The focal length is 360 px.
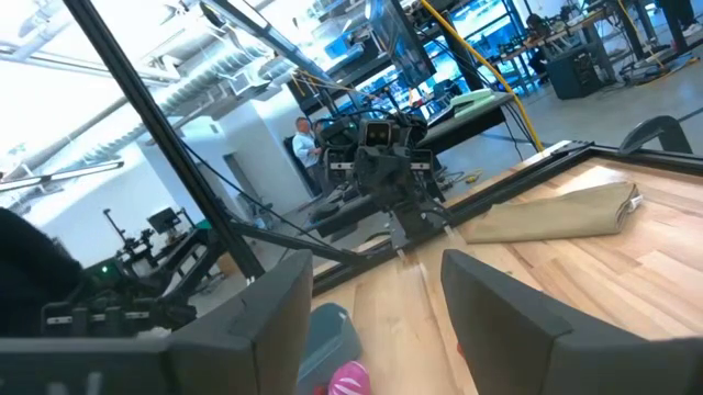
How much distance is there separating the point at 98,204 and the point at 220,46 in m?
2.546

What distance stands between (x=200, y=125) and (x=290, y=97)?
51.93 inches

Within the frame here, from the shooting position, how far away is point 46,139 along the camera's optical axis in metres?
4.145

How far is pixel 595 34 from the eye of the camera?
355.0 cm

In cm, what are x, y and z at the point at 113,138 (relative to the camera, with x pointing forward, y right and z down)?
(445.7, -297.2, -77.3)

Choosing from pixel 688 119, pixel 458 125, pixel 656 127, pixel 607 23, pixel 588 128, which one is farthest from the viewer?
pixel 607 23

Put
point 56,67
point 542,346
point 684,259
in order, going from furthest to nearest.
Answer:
point 56,67 → point 684,259 → point 542,346

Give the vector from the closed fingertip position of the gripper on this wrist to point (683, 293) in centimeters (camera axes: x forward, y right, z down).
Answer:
(21.5, 29.6, 6.7)

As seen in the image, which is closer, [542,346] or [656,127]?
[542,346]

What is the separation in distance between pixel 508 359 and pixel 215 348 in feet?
0.189

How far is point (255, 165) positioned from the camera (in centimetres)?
506.7

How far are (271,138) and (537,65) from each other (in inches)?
140.48

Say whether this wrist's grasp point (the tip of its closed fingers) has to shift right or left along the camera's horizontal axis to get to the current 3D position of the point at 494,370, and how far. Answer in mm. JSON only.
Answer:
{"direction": "right", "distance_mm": 21}

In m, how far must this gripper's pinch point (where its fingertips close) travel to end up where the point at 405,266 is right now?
0.593

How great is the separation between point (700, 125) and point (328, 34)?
3925 mm

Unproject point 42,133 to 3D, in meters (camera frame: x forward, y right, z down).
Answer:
(4.048, -3.524, -0.767)

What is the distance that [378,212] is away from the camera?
45.46 inches

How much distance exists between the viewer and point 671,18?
3.083m

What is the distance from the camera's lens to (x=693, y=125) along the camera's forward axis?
2.082 metres

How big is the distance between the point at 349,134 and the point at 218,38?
4.517m

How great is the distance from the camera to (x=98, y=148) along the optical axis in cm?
444.7

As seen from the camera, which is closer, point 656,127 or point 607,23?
point 656,127

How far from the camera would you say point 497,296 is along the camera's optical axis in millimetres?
75

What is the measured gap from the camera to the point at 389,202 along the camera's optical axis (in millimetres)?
743

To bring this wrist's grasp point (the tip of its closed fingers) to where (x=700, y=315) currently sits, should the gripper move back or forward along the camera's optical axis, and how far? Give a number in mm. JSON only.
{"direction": "forward", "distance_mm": 189}

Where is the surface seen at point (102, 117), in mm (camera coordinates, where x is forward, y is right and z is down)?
(4337, -3030, -1010)

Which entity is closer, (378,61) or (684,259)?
(684,259)
